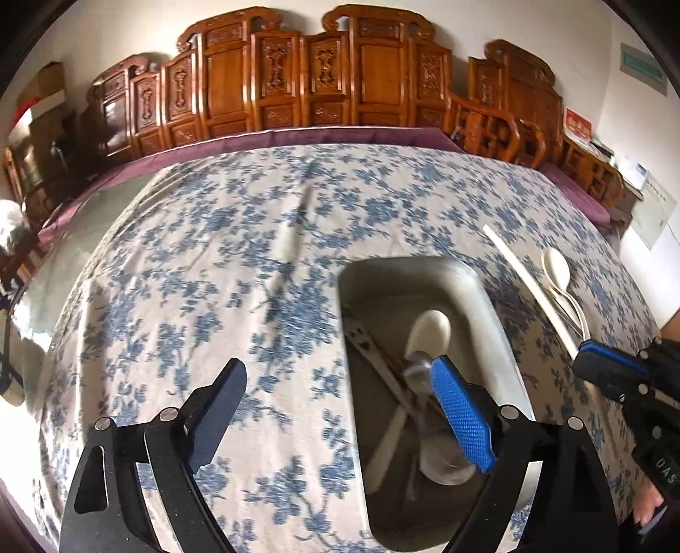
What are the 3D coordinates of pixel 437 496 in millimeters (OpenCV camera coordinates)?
(71, 150, 136)

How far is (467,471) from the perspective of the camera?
138 millimetres

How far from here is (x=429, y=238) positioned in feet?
1.042

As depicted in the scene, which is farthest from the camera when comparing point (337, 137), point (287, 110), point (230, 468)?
point (287, 110)

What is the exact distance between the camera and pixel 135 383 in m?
0.183

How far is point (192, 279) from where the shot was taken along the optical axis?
268 mm

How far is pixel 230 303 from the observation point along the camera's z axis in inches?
9.79

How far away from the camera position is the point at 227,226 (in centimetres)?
32.9

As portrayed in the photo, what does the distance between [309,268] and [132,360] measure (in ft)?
0.717

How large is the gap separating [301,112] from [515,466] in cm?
126.8

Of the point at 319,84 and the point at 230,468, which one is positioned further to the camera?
the point at 319,84

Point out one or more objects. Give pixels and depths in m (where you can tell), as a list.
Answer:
- steel tray (383, 289): 0.238 m
- chopstick (530, 284)
- white spoon (429, 332): 0.207 m

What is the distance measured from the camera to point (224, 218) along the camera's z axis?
1.121ft

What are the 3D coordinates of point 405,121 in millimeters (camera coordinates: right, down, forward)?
(306, -785, 1009)

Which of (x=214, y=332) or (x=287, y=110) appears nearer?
(x=214, y=332)

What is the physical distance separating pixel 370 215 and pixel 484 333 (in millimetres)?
222

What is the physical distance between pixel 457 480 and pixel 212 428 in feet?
0.540

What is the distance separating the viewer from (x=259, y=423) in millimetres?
176
